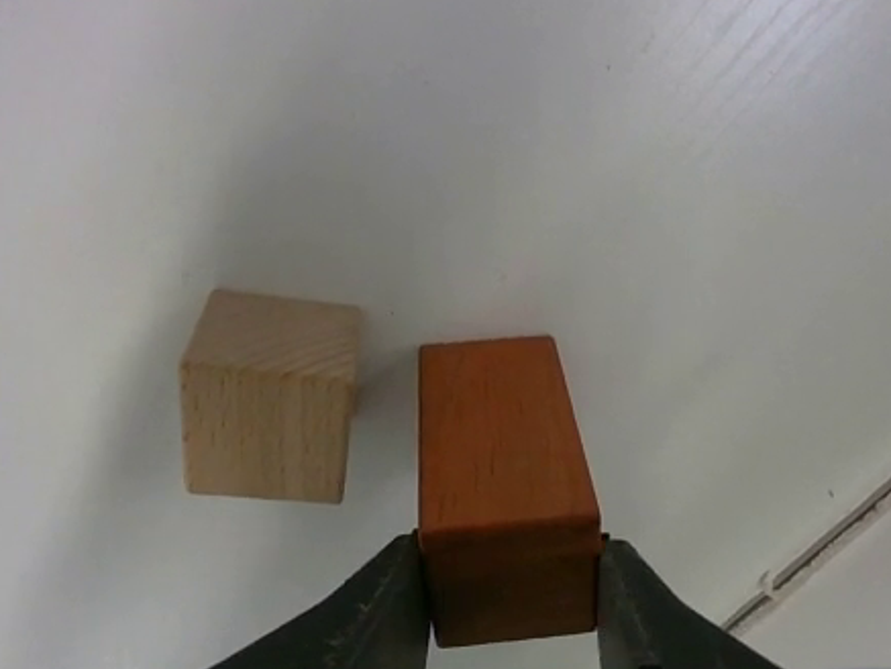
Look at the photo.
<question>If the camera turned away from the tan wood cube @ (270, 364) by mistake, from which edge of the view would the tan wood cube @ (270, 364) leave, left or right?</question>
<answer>left</answer>
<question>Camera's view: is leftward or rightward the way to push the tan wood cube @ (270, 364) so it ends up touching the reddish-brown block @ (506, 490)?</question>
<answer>rightward</answer>
